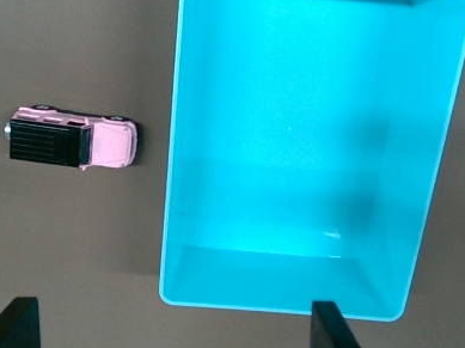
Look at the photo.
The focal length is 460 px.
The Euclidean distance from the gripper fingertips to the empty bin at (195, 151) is 34 centimetres.
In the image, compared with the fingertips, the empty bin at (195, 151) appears higher.
